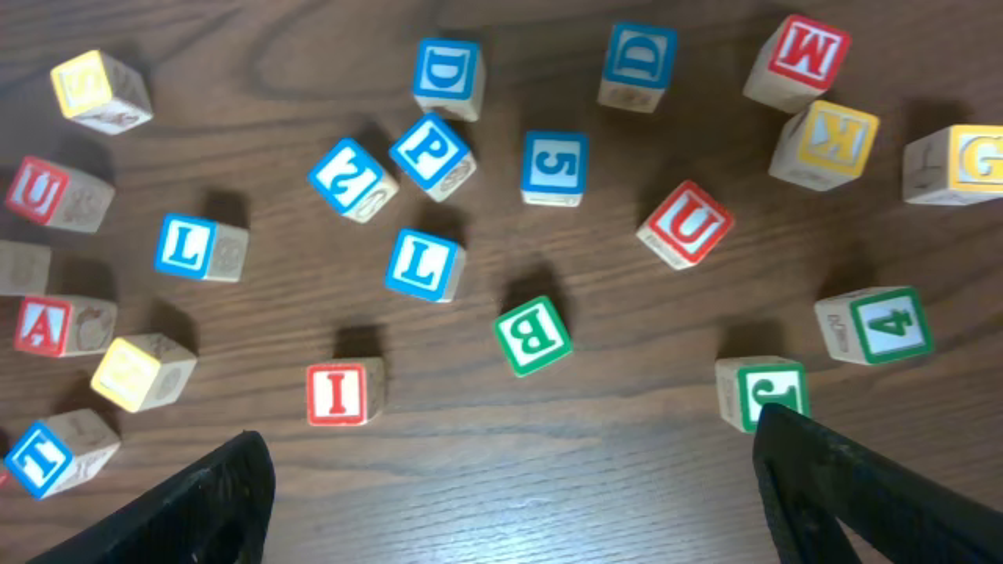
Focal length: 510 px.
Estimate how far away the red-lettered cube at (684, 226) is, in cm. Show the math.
True size ~ 3.1 cm
Endpoints: (662, 205), (710, 250)
Apparent size = sqrt((710 - 662)**2 + (250 - 205)**2) = 66 px
Depth = focal length * true size / apparent size = 510 * 3.1 / 66 = 24.0 cm
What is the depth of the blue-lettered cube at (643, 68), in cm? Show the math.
True size ~ 3.1 cm
Endpoints: (606, 61), (671, 74)
Apparent size = sqrt((671 - 606)**2 + (74 - 61)**2) = 66 px
Depth = focal length * true size / apparent size = 510 * 3.1 / 66 = 24.0 cm
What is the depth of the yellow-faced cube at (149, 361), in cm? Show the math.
True size ~ 4.2 cm
Endpoints: (123, 408), (164, 336)
Apparent size = sqrt((164 - 123)**2 + (408 - 336)**2) = 83 px
Depth = focal length * true size / apparent size = 510 * 4.2 / 83 = 25.8 cm
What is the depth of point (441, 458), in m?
0.274
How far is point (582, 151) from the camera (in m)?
0.245
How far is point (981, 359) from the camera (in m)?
0.250
